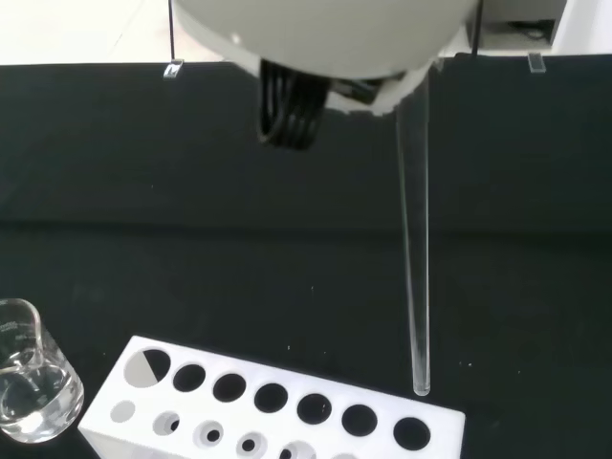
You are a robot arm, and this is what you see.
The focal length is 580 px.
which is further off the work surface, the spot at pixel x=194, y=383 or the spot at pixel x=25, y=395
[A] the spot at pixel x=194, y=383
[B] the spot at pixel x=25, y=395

[A] the spot at pixel x=194, y=383

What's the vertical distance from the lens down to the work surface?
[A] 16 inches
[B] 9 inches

[A] 16 inches

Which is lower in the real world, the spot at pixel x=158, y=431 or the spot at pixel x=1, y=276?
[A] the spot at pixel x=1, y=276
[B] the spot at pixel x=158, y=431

[A] the spot at pixel x=1, y=276

